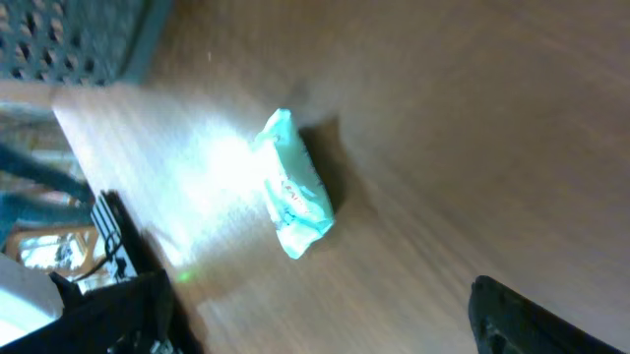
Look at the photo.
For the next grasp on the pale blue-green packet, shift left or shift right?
My answer: left.
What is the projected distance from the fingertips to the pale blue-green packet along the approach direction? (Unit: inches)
That'd be 7 inches.
